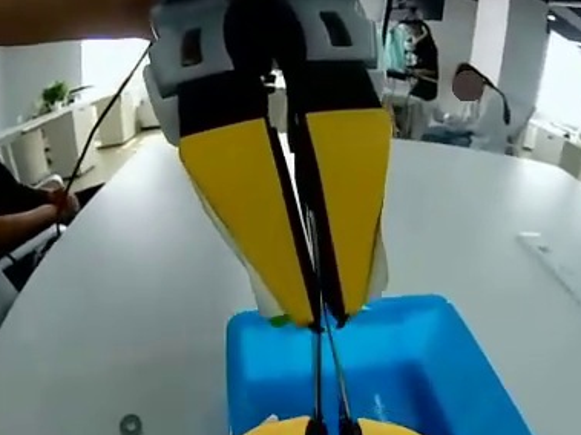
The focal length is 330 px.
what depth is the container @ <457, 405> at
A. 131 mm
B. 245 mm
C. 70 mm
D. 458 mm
A. 131 mm
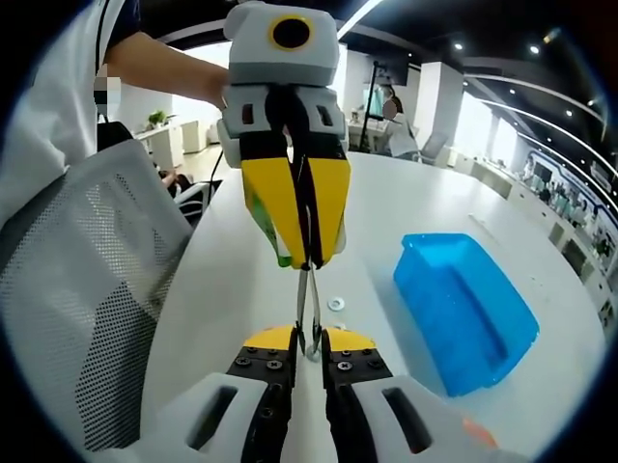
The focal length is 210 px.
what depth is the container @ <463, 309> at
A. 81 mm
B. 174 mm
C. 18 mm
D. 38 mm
B. 174 mm
